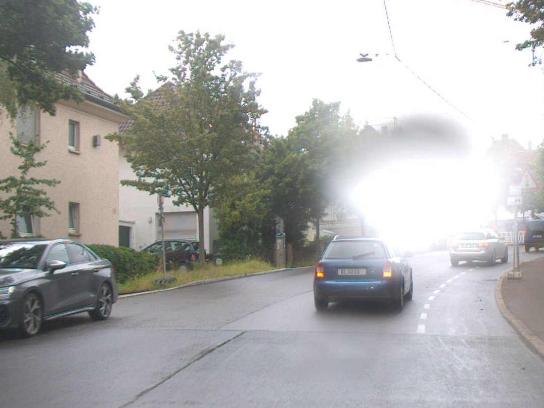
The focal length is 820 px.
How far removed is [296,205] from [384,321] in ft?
105

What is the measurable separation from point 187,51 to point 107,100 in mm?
5562

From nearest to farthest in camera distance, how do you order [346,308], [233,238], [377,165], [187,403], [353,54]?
[187,403] < [346,308] < [353,54] < [233,238] < [377,165]

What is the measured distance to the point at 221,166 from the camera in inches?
1080

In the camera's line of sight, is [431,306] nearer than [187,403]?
No

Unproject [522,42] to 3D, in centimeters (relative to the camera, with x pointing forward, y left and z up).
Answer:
(2126, -660, 408)

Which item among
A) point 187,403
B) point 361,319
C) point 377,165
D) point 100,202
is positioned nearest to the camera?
point 187,403

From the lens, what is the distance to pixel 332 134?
39.6 m

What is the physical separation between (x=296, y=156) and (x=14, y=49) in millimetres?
25427

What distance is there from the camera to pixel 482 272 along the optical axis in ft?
88.1

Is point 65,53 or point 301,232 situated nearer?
point 65,53

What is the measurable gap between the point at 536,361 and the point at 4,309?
7363 millimetres

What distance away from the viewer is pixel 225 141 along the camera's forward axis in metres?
28.5

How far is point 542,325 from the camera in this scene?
11837 millimetres

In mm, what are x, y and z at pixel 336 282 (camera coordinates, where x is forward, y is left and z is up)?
(14835, -1191, -1365)

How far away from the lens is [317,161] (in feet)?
128

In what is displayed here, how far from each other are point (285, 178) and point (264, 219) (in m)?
3.06

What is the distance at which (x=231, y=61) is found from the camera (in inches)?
1138

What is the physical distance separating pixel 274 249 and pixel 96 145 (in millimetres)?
13754

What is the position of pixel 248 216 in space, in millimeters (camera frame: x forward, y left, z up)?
(38495, 1076, -546)

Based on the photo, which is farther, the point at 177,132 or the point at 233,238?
the point at 233,238

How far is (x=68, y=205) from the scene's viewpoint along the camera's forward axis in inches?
1205

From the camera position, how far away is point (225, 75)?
2878 cm
